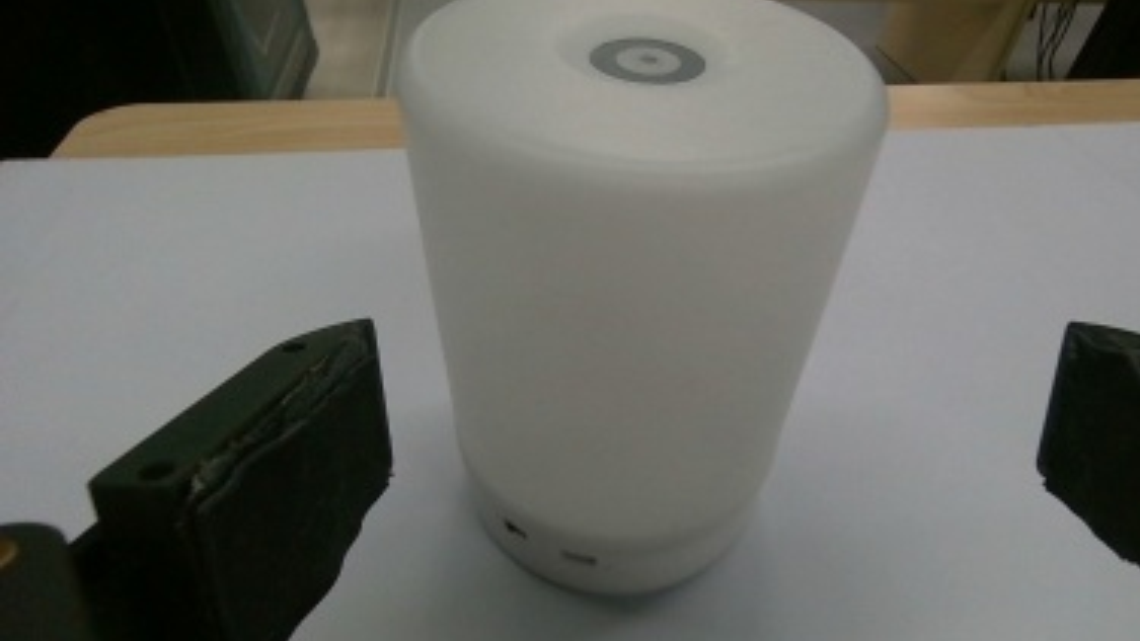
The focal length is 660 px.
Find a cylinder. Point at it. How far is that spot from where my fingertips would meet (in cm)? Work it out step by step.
Where the fingertips would meet: pixel (702, 343), depth ≈ 11.2 cm
Cylinder: pixel (639, 271), depth ≈ 9.7 cm
Forward = object depth − fingertip depth = 9.7 − 11.2 = -1.5 cm
Right of the fingertips ≈ -1.0 cm
Down from the fingertips ≈ -1.1 cm
Total distance = √(forward² + right² + down²) = √((-1.5)² + (-1.0)² + (-1.1)²) = 2.1 cm
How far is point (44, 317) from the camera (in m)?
0.217
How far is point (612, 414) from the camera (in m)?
0.118
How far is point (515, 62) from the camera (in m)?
0.103
